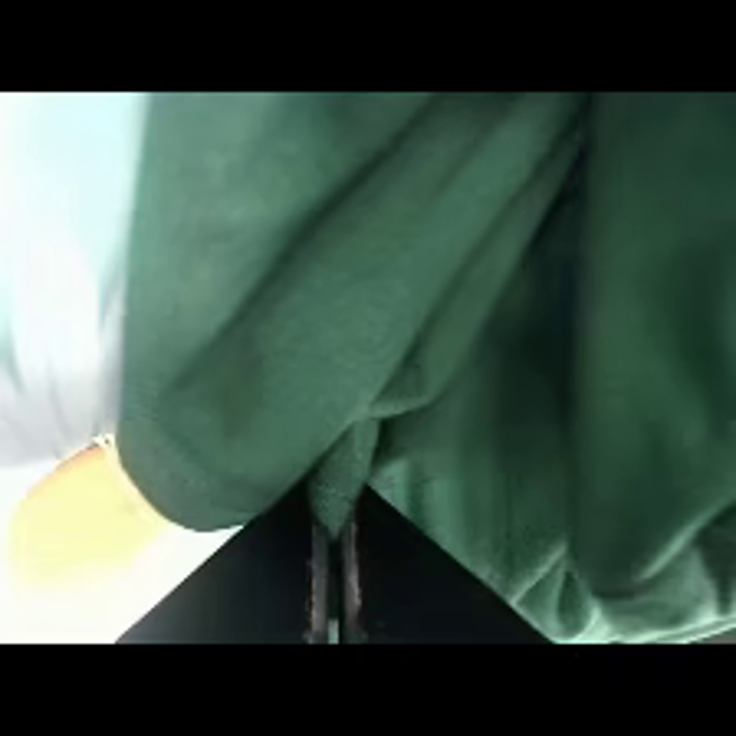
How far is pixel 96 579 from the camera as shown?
162 millimetres

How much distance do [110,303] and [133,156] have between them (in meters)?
0.025

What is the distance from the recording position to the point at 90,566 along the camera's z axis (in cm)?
16.0

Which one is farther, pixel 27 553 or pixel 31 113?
pixel 27 553

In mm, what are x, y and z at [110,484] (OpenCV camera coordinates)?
(-45, 20, 151)

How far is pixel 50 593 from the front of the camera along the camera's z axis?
157mm

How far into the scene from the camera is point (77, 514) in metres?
0.150

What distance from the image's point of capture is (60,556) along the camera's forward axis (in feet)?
0.504

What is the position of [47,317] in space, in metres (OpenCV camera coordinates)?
(-0.046, -0.010, 0.123)

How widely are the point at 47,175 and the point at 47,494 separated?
0.198ft

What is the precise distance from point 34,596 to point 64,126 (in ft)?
0.305

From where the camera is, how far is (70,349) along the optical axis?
130 mm

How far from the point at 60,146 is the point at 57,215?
0.010 metres

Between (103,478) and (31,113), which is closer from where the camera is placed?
(31,113)

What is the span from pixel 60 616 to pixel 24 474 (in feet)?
0.132

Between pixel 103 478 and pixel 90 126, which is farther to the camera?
pixel 103 478

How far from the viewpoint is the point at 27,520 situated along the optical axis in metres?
0.144

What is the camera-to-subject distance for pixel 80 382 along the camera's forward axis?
13.5 cm

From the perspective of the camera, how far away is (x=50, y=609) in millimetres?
160

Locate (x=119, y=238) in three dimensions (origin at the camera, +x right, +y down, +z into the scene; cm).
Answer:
(-3.5, -2.2, 12.3)

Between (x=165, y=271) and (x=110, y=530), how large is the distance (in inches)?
2.50
